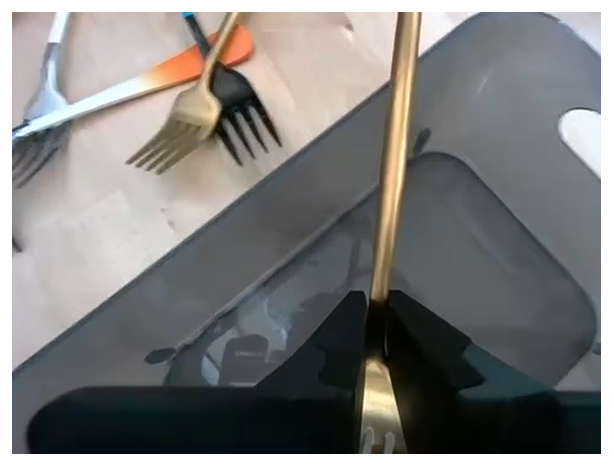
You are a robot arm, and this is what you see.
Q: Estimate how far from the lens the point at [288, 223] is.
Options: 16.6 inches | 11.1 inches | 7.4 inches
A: 7.4 inches
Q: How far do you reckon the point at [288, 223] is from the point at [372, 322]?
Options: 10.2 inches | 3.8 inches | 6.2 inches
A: 3.8 inches
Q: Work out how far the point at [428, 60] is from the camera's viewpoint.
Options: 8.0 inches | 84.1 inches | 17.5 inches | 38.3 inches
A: 8.0 inches
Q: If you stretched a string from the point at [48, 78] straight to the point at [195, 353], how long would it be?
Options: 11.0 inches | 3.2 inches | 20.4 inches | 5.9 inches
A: 5.9 inches
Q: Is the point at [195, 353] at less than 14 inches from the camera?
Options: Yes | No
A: Yes
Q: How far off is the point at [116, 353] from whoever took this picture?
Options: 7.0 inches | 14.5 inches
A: 7.0 inches
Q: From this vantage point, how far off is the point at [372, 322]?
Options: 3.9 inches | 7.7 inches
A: 3.9 inches
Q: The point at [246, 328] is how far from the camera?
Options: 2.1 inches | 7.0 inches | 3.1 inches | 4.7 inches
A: 7.0 inches
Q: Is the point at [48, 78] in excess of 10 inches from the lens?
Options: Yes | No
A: No
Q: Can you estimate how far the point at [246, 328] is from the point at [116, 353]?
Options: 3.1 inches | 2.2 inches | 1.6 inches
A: 2.2 inches
